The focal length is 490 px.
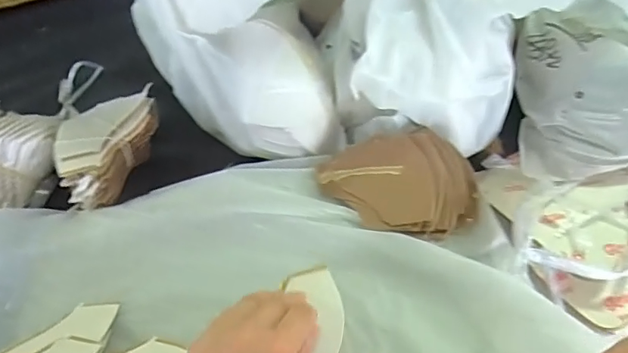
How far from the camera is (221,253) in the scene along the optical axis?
40.1cm

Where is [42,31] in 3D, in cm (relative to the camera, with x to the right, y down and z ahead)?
(-36.7, -19.6, 65.6)

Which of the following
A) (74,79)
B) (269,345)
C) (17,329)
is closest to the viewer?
(269,345)

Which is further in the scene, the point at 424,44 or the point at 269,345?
the point at 424,44

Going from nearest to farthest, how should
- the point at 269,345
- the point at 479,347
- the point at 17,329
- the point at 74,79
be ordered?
the point at 269,345 < the point at 479,347 < the point at 17,329 < the point at 74,79

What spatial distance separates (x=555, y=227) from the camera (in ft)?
1.291

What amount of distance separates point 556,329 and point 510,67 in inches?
8.54

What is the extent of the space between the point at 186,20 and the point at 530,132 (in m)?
0.326

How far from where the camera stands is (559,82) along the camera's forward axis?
436 mm

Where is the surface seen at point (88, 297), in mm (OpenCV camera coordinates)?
(-186, 99, 400)

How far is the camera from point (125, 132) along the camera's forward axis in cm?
48.2

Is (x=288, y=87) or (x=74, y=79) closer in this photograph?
(x=288, y=87)

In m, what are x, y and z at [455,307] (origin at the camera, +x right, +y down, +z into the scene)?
(0.106, 0.098, 0.362)

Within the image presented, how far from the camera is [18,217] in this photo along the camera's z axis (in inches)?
17.05

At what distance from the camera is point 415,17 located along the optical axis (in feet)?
1.321

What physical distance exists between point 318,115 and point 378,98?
83mm

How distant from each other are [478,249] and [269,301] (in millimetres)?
181

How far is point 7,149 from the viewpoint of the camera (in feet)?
1.502

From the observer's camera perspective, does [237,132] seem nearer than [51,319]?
No

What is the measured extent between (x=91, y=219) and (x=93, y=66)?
0.702 ft

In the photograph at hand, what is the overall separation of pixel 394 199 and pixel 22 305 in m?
0.317

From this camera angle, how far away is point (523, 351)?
1.090ft

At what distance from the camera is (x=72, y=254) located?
1.360 ft
